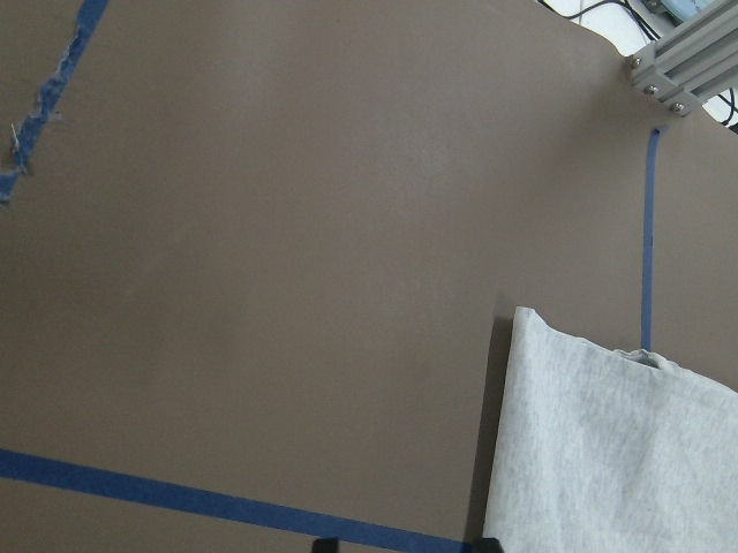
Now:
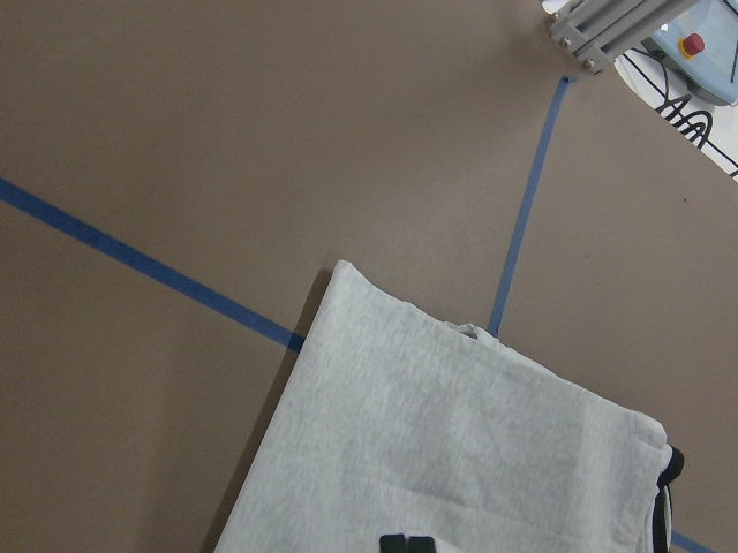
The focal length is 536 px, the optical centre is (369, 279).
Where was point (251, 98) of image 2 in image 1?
[355, 267]
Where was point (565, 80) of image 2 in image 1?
[655, 131]
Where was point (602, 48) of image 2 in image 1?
[693, 92]
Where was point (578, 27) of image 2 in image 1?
[666, 73]
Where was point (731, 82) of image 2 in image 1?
out of view
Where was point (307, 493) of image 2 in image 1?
out of view
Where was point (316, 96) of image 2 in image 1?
[419, 240]
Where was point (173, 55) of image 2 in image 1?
[262, 242]
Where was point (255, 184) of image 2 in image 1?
[381, 375]
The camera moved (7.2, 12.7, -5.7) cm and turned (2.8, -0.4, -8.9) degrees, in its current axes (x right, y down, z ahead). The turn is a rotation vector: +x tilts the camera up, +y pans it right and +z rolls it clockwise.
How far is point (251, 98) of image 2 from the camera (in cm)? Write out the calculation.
In image 1: (355, 267)
Lens distortion: small
Without the rotation = (355, 267) rotated by (-2.8, 0.4, 8.9) degrees = (359, 291)
Parallax in y = 291 − 98 = 193 px
Pixels from centre = 291 − 279 = 12 px
Depth = (focal length × move down − pixels from centre × move ahead) ÷ parallax = (536 × 12.7 − 12 × (-5.7)) ÷ 193 = (6807.2 − (-68.4)) ÷ 193 = 6875.6 ÷ 193 = 35.6 cm
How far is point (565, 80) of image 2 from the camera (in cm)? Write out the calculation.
In image 1: (655, 131)
Lens distortion: small
Without the rotation = (655, 131) rotated by (-2.8, 0.4, 8.9) degrees = (674, 204)
Parallax in y = 204 − 80 = 124 px
Pixels from centre = 204 − 279 = -75 px
Depth = (focal length × move down − pixels from centre × move ahead) ÷ parallax = (536 × 12.7 − (-75) × (-5.7)) ÷ 124 = (6807.2 − 427.5) ÷ 124 = 6379.7 ÷ 124 = 51.4 cm
